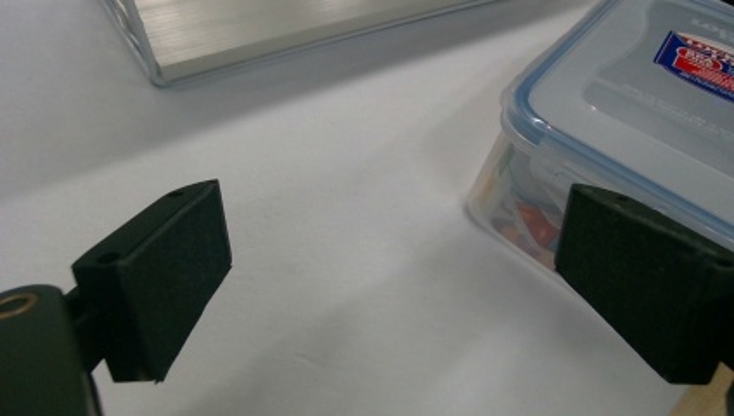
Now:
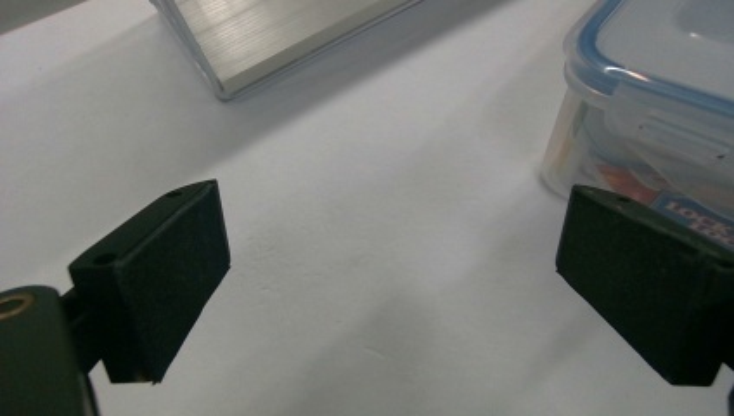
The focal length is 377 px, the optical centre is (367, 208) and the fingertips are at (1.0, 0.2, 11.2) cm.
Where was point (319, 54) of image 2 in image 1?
[268, 60]
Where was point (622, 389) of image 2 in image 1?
[521, 396]
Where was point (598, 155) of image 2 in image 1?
[517, 193]
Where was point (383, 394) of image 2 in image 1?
[310, 402]
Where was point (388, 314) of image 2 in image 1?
[320, 323]
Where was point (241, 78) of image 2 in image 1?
[183, 67]
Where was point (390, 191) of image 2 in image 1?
[329, 203]
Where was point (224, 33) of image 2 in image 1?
[166, 17]
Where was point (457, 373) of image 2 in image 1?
[382, 382]
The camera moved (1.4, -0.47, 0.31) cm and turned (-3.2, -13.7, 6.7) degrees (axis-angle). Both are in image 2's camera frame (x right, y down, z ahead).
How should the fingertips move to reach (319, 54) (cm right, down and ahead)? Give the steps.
Same point in image 1: (268, 60)
Lens distortion: small
With the camera's turn undone = (268, 60) rotated by (3.2, 13.7, -6.7) degrees = (342, 49)
Parallax in x = 342 - 319 = 23 px
Pixels from centre = 342 - 367 = -25 px
Depth = (focal length * move right - pixels from centre * move ahead) / parallax = (377 * 1.4 - (-25) * 0.31) / 23 = (527.8 - (-7.75)) / 23 = 535.55 / 23 = 23.3 cm
Right of the camera = (x - centre x) * depth / focal length = (319 - 367) * 23.3 / 377 = -3.0 cm
Down from the camera = (y - centre y) * depth / focal length = (54 - 208) * 23.3 / 377 = -9.5 cm
From the fingertips = (right, down, depth) - fingertips = (-3.0, -9.5, 23.3) - (1.0, 0.2, 11.2) = (-4.0, -9.7, 12.1) cm
Between the fingers? no
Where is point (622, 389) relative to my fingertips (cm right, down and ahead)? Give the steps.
Same point in image 1: (521, 396)
Lens distortion: small
With the camera's turn undone = (521, 396) rotated by (3.2, 13.7, -6.7) degrees = (657, 369)
Parallax in x = 657 - 622 = 35 px
Pixels from centre = 657 - 367 = 290 px
Depth = (focal length * move right - pixels from centre * move ahead) / parallax = (377 * 1.4 - 290 * 0.31) / 35 = (527.8 - 89.9) / 35 = 437.9 / 35 = 12.5 cm
Right of the camera: about 8.6 cm
Down from the camera: about 6.1 cm
From the fingertips = (right, down, depth) - fingertips = (8.6, 6.1, 12.5) - (1.0, 0.2, 11.2) = (7.6, 5.9, 1.3) cm
Between the fingers? no
